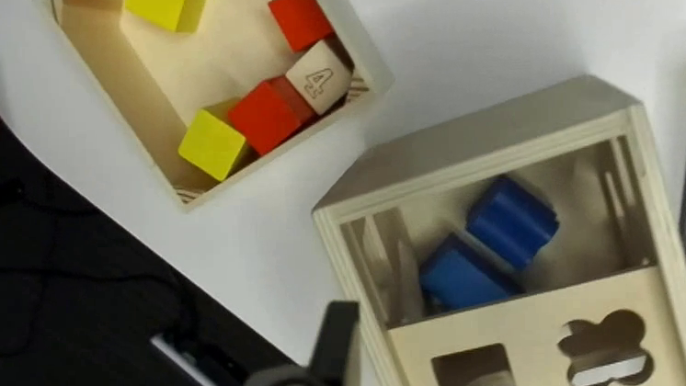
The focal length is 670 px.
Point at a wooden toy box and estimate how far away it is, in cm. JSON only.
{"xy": [607, 310], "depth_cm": 29.5}
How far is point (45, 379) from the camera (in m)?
1.499
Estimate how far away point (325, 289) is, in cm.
45.3
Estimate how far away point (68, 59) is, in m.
0.418
